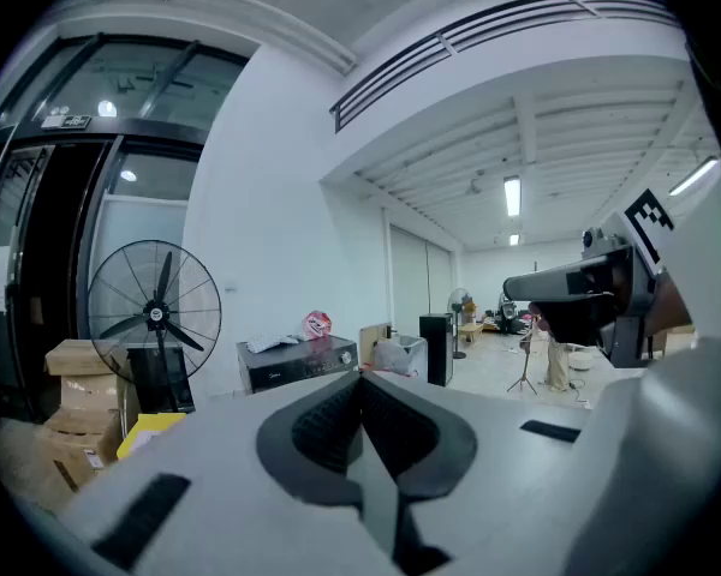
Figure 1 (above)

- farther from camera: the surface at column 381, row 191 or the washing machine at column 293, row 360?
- Farther: the surface at column 381, row 191
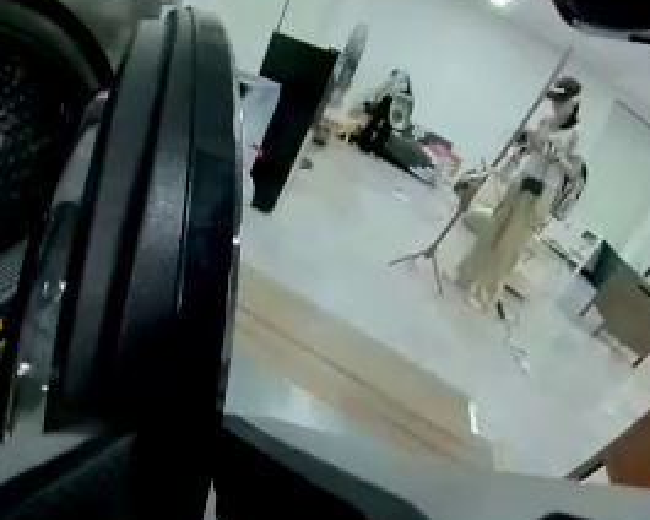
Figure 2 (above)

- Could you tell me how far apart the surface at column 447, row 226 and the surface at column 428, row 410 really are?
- 1.34 m or so.
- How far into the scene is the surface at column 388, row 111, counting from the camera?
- Roughly 4.83 m from the viewpoint.
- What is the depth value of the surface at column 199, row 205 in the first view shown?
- I'd estimate 1.04 m.
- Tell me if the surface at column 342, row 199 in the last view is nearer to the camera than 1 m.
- no
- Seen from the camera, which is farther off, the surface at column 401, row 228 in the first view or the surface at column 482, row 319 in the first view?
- That would be the surface at column 482, row 319 in the first view.
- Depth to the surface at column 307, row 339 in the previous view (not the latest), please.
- The camera is 1.12 m from the surface at column 307, row 339 in the previous view (not the latest).
